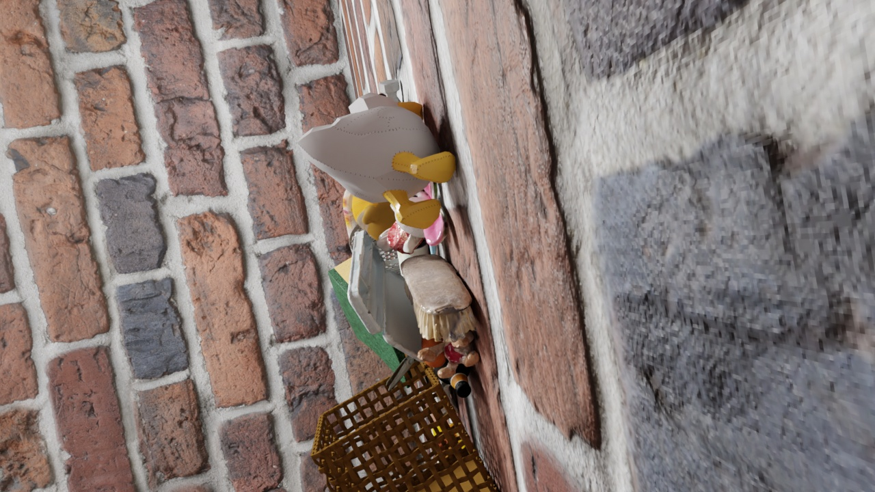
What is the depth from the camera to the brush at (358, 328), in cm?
127.6
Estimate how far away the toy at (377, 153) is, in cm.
90.6
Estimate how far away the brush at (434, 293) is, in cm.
96.4
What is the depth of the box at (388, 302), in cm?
105.6
